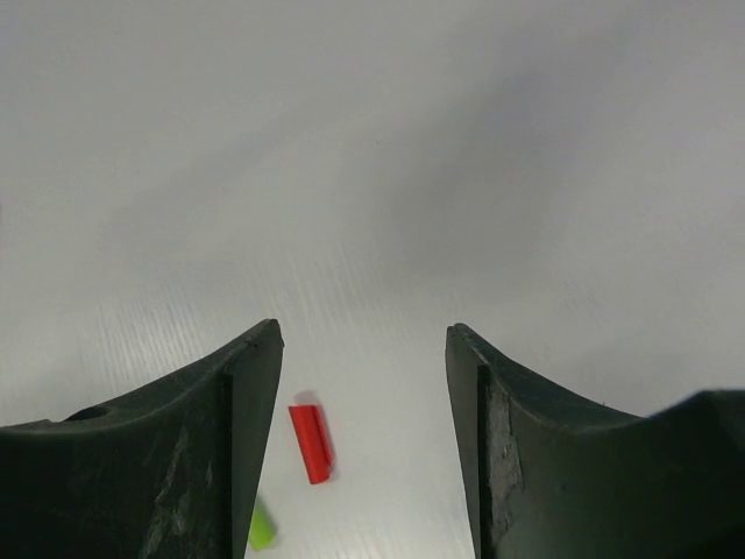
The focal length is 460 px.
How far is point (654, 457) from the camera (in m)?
0.041
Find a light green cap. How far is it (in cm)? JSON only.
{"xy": [262, 530], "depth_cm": 23.7}
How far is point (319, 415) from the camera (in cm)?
24.8
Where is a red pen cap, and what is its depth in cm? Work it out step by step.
Position in the image: (311, 443)
Edge pixels: (303, 404), (326, 480)
Apparent size = √((326 − 303)² + (480 − 404)²) = 79 px
Actual size ≈ 4.0 cm
Distance = focal length × actual size / apparent size = 460 × 4.0 / 79 = 23.3 cm
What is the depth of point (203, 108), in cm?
28.7
